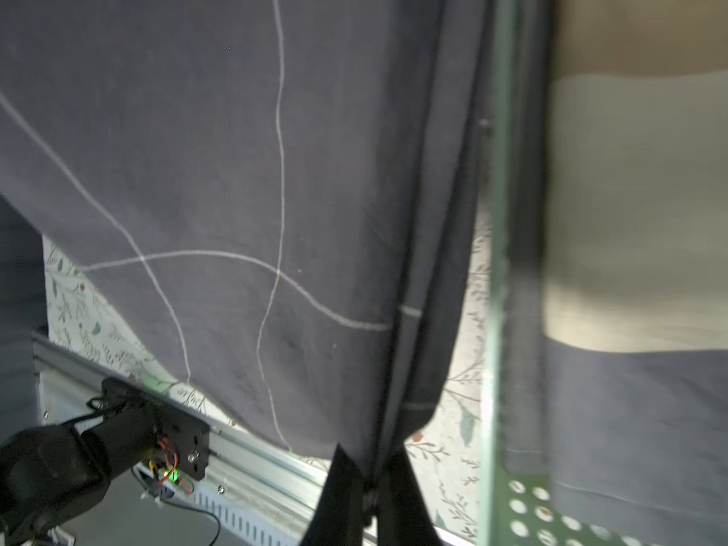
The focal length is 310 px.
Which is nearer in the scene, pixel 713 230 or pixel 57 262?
pixel 713 230

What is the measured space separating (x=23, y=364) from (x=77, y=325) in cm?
15.9

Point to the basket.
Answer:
[499, 282]

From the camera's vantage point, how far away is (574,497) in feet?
0.476

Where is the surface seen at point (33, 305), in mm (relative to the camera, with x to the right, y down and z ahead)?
(-538, 50, 522)

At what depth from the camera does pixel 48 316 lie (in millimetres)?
508

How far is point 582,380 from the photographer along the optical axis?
0.134 meters

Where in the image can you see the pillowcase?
(233, 189)

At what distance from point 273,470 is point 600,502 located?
30.8cm

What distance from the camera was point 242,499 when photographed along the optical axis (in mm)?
367

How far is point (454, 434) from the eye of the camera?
9.84 inches

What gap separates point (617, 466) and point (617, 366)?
0.044 metres

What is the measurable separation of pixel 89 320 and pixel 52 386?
0.177 metres

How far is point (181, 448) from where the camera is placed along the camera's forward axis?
0.390 metres

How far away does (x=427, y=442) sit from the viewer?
0.261m

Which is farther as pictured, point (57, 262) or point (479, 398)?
point (57, 262)

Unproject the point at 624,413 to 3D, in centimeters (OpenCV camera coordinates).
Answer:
(11.3, 5.7, 12.9)

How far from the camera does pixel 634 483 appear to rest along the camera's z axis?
0.132 m

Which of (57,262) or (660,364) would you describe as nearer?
(660,364)
